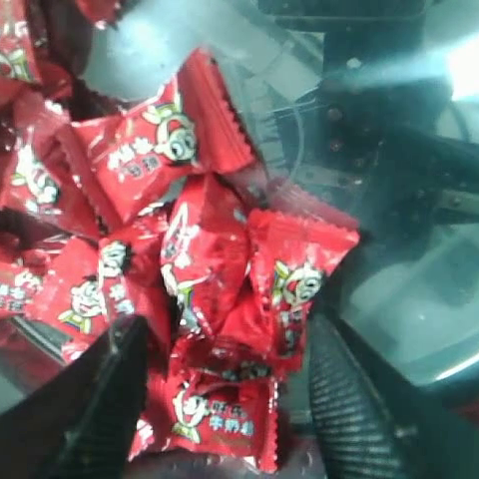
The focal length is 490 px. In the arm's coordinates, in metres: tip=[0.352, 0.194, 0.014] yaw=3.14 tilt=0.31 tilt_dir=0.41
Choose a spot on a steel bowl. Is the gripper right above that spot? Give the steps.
Steel bowl: at (414, 295)
Going straight down, the gripper lands at: (231, 347)
Offset right in the image ≈ 0.043 m
Offset up in the image ≈ 0.008 m
Image right, in the arm's axes = (cos(yaw), sin(yaw)) = (cos(3.14), sin(3.14)) = (-1.000, 0.002)
Image up, in the arm's axes = (-sin(yaw), cos(yaw)) = (-0.002, -1.000)
Move = offset right × image right + offset up × image up = 0.043 × (-1.000, 0.002) + 0.008 × (-0.002, -1.000) = (-0.043, -0.008) m
Target = tip + move = (0.352, 0.194) + (-0.043, -0.008) = (0.309, 0.186) m
Distance to move = √((-0.043)² + (-0.008)²) = 0.044 m
Lined up (within 0.02 m)? 0.044 ≥ 0.02, so no
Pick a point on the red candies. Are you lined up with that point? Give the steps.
Red candies: at (186, 249)
Going straight down, the gripper lands at: (231, 347)
Offset right in the image ≈ -0.012 m
Offset up in the image ≈ 0.024 m
Image right, in the arm's axes = (cos(yaw), sin(yaw)) = (cos(3.14), sin(3.14)) = (-1.000, 0.002)
Image up, in the arm's axes = (-sin(yaw), cos(yaw)) = (-0.002, -1.000)
Move = offset right × image right + offset up × image up = -0.012 × (-1.000, 0.002) + 0.024 × (-0.002, -1.000) = (0.012, -0.024) m
Target = tip + move = (0.352, 0.194) + (0.012, -0.024) = (0.364, 0.170) m
Distance to move = √(0.012² + (-0.024)²) = 0.027 m
Lined up (within 0.02 m)? 0.027 ≥ 0.02, so no
